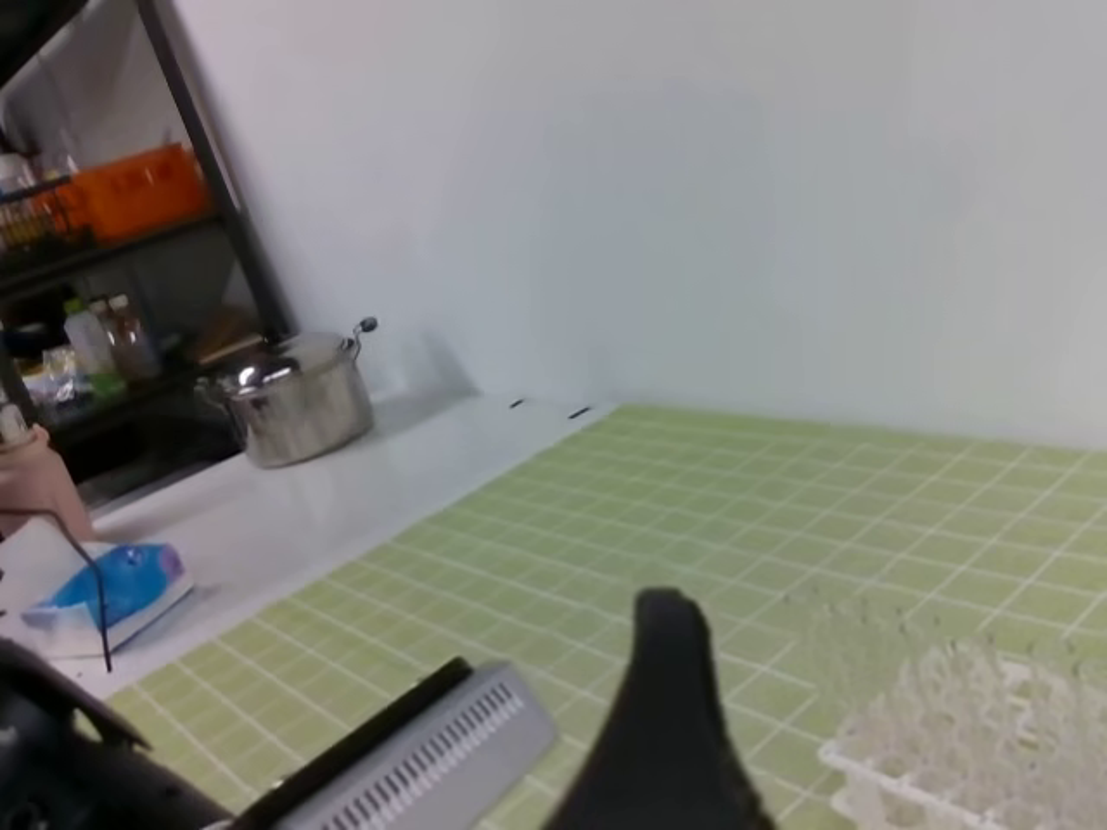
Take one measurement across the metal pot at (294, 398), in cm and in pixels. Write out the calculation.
Physical size ≈ 17.4 cm
Edge pixels: (282, 340), (318, 454)
Apparent size = √((318 - 282)² + (454 - 340)²) = 120 px
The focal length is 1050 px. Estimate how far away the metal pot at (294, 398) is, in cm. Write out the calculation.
Distance = focal length × physical size / apparent size = 1050 × 17.4 / 120 = 152.2 cm
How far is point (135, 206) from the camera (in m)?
1.946
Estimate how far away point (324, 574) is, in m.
1.045
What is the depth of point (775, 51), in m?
0.916
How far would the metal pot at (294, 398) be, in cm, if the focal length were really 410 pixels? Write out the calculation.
Distance = focal length × physical size / apparent size = 410 × 17.4 / 120 = 59.4 cm
